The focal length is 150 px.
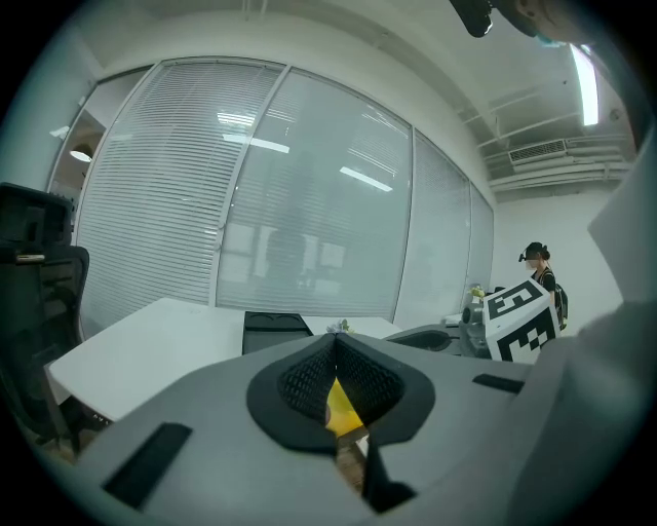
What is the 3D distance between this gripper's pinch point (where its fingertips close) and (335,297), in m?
0.722

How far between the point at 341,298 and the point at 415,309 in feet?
2.191

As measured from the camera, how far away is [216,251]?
0.583 m

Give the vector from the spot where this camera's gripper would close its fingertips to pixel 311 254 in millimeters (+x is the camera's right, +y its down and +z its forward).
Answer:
(-97, -87, 644)

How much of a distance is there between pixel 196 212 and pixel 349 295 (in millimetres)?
867

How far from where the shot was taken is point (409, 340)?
17.1 centimetres

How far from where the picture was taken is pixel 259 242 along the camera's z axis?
66.3cm

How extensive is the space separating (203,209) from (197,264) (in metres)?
0.248

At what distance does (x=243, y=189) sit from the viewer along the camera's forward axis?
0.616m

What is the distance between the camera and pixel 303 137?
687 millimetres

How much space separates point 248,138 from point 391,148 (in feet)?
2.962

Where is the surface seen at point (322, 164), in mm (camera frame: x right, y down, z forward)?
(-36, -506, 738)

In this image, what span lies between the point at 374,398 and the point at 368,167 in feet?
3.347

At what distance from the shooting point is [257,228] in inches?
25.74

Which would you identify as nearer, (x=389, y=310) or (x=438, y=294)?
(x=389, y=310)

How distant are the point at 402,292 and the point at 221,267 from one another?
1078mm

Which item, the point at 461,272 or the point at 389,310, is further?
the point at 461,272

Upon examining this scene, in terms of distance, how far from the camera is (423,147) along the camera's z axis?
104.9 centimetres

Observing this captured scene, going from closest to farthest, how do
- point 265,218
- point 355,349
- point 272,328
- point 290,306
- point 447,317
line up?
point 355,349 < point 272,328 < point 265,218 < point 290,306 < point 447,317

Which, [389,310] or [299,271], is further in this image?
[389,310]

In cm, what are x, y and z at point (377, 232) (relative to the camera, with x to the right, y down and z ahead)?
(28.1, -16.8, 88.7)

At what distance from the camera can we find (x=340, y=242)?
31.69 inches

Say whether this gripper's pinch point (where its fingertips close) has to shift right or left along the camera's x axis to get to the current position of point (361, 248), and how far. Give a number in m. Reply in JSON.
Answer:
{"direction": "right", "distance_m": 0.172}

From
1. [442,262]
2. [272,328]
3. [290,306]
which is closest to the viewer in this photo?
[272,328]

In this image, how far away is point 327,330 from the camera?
49.1cm

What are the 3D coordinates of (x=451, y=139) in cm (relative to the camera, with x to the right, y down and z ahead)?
(144.1, -144.8, 126.5)

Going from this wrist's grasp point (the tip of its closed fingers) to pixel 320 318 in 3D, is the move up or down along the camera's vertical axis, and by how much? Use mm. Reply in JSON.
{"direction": "down", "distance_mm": 242}
